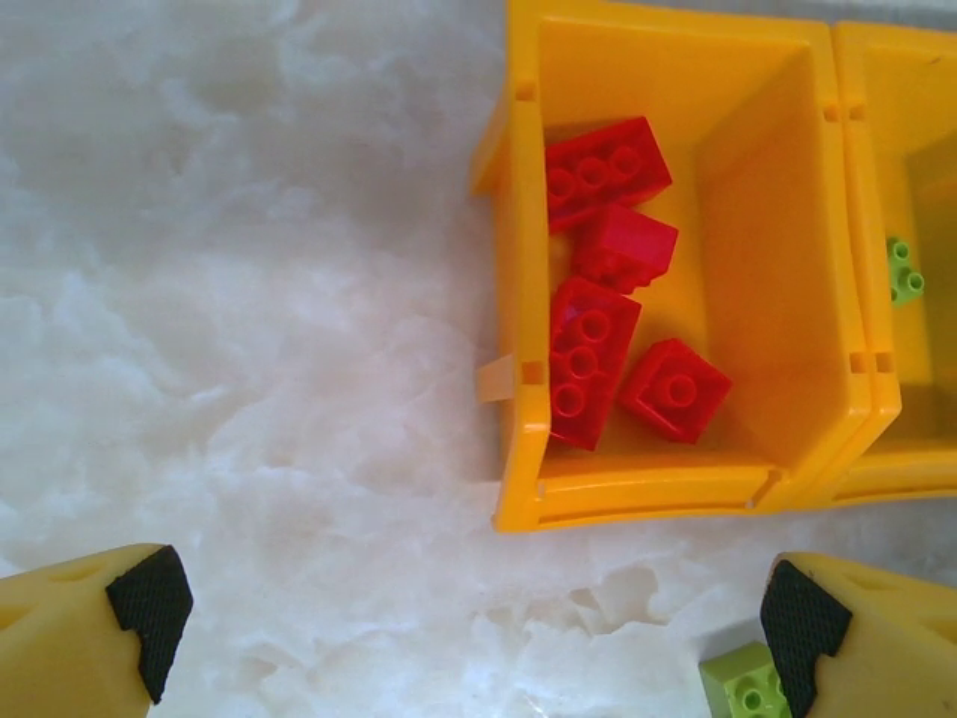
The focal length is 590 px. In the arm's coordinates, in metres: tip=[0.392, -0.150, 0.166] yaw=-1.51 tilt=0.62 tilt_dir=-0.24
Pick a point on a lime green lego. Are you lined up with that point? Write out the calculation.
Lime green lego: pixel (905, 277)
Going straight down, the gripper lands at: (395, 497)
Offset right in the picture ≈ 0.236 m
Offset up in the picture ≈ 0.101 m
Picture right, in the arm's axes = (cos(yaw), sin(yaw)) = (cos(-1.51), sin(-1.51)) = (0.061, -0.998)
Picture up, in the arm's axes = (-sin(yaw), cos(yaw)) = (0.998, 0.061)
Move = offset right × picture right + offset up × picture up = 0.236 × (0.061, -0.998) + 0.101 × (0.998, 0.061) = (0.115, -0.229) m
Target = tip + move = (0.392, -0.150) + (0.115, -0.229) = (0.507, -0.379) m
Distance to move = √(0.115² + (-0.229)²) = 0.256 m
Lined up (within 0.02 m)? 0.256 ≥ 0.02, so no
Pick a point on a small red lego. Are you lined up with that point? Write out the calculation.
Small red lego: pixel (625, 247)
Going straight down, the gripper lands at: (395, 497)
Offset right in the picture ≈ 0.086 m
Offset up in the picture ≈ 0.100 m
Picture right, in the arm's axes = (cos(yaw), sin(yaw)) = (cos(-1.51), sin(-1.51)) = (0.061, -0.998)
Picture up, in the arm's axes = (-sin(yaw), cos(yaw)) = (0.998, 0.061)
Move = offset right × picture right + offset up × picture up = 0.086 × (0.061, -0.998) + 0.100 × (0.998, 0.061) = (0.105, -0.080) m
Target = tip + move = (0.392, -0.150) + (0.105, -0.080) = (0.497, -0.230) m
Distance to move = √(0.105² + (-0.080)²) = 0.132 m
Lined up (within 0.02 m)? 0.132 ≥ 0.02, so no
